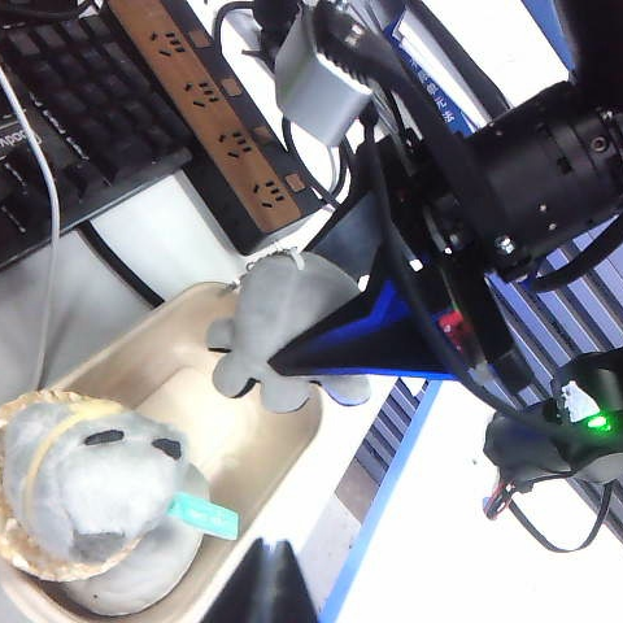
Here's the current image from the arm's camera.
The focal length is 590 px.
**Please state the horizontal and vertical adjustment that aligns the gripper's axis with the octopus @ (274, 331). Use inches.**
Left 0.6in, down 1.9in

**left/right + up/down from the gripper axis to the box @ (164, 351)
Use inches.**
Left 3.5in, down 4.1in

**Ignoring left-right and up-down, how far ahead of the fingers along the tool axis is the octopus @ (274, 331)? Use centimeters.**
About 14.8cm

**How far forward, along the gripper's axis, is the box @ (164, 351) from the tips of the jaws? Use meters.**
About 0.222m

